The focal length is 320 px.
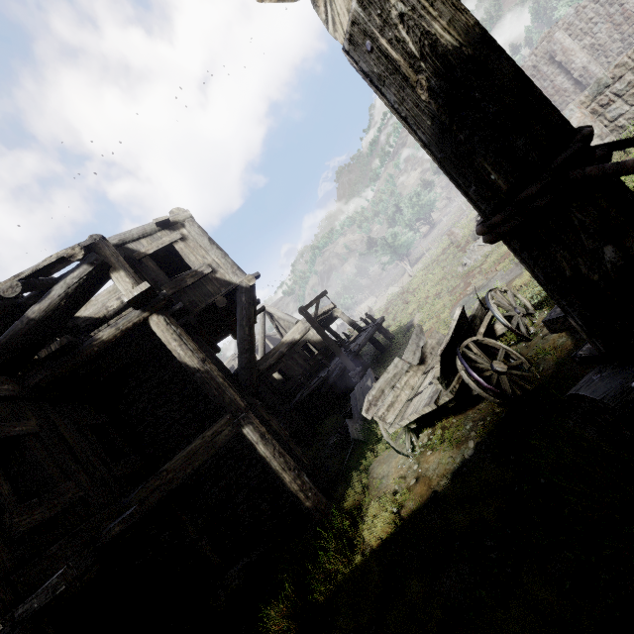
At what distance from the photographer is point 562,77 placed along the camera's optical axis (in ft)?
87.8

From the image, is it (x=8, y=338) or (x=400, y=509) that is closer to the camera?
(x=400, y=509)

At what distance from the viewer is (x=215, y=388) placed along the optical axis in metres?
5.91

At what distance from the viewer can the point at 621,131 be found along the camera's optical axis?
10773 mm

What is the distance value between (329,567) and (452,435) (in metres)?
2.72

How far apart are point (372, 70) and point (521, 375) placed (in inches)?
172

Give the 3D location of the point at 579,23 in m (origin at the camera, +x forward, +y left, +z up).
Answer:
(23.92, -19.77, 22.17)

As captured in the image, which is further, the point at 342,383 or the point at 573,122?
the point at 342,383

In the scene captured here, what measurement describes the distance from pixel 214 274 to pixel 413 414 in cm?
657

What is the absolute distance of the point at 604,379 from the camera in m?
1.32

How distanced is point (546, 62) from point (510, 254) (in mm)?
26241

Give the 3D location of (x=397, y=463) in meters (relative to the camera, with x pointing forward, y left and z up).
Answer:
(5.75, -1.47, -2.65)

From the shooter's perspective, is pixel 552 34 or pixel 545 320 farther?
pixel 552 34

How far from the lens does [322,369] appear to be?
1875cm

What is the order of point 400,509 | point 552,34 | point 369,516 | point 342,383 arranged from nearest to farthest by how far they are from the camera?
point 400,509
point 369,516
point 342,383
point 552,34

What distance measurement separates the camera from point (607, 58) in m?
24.0

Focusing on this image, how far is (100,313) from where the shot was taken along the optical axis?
33.4 feet

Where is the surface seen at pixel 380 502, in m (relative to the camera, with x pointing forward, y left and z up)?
(5.18, -1.04, -3.04)

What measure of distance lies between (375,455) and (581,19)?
35522 mm

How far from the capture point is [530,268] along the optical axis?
1.37m

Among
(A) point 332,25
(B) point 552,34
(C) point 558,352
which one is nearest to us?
(A) point 332,25

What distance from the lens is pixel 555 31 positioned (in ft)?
82.6

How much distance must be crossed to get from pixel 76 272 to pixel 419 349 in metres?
6.85
